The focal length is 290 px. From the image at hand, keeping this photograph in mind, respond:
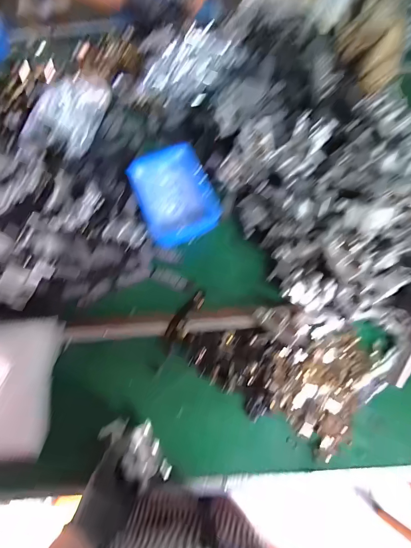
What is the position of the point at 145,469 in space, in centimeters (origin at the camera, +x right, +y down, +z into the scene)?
(-9.4, 30.4, 44.3)

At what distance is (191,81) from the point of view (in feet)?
2.47

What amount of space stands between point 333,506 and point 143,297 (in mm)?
1149

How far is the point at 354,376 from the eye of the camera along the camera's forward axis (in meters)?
0.52

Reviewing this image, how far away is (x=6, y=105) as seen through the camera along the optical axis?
74.6cm

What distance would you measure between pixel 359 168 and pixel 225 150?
284 mm

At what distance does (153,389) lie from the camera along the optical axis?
529 millimetres

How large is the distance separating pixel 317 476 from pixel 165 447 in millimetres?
989

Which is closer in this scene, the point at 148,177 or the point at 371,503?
the point at 148,177

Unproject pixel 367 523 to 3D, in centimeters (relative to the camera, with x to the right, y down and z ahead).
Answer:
(56.3, 86.9, 99.4)

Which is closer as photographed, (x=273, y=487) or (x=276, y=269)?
(x=276, y=269)

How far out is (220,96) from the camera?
63.0 centimetres

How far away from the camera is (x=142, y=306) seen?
57.5cm

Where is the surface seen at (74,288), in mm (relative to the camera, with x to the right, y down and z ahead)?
(-269, 30, 587)

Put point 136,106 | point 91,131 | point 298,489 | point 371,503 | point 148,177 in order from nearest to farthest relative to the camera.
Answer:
point 148,177
point 91,131
point 136,106
point 371,503
point 298,489

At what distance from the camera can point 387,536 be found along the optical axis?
0.94 meters

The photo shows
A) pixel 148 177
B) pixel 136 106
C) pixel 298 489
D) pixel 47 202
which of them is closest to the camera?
pixel 47 202

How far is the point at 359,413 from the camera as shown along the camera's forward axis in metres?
0.49

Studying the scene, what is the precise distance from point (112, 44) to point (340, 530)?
70.72 inches

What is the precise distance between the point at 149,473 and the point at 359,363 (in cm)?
40.9

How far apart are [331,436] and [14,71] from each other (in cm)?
115.9

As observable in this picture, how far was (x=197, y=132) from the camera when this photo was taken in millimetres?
684

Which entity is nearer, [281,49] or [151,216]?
[151,216]
